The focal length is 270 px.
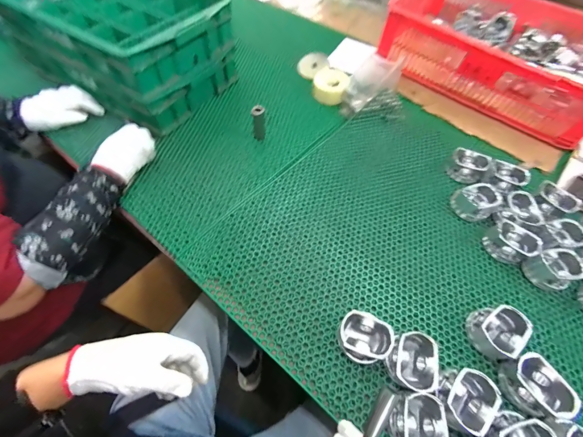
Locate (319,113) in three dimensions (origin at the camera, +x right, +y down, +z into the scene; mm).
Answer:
(76, -280, 714)

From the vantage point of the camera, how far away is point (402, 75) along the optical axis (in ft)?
2.51

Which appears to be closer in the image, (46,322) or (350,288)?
(350,288)

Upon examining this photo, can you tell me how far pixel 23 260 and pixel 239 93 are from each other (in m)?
0.59

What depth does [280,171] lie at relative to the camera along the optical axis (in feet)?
1.98

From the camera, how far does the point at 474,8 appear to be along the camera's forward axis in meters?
0.90

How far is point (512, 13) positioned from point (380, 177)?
757 millimetres

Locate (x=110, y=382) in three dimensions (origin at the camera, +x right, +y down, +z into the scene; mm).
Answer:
(-200, 181, 295)

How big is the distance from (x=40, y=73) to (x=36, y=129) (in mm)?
379

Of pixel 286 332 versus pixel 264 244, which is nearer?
pixel 286 332

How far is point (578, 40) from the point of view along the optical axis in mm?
801

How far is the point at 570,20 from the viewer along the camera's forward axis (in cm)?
80.8

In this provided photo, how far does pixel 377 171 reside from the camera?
0.62 m

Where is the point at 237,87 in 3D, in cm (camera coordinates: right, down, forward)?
(-15.3, -37.0, 75.4)

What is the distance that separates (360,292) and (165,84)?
0.59 m

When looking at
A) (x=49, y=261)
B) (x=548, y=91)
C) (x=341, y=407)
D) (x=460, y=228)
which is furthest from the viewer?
(x=548, y=91)

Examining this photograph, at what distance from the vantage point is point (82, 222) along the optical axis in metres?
0.48

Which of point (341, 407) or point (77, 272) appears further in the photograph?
point (77, 272)

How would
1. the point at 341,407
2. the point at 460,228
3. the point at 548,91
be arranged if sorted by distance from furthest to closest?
the point at 548,91
the point at 460,228
the point at 341,407

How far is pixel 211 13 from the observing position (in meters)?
0.59

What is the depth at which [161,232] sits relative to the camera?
0.51m

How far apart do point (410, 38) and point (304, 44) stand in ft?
1.18
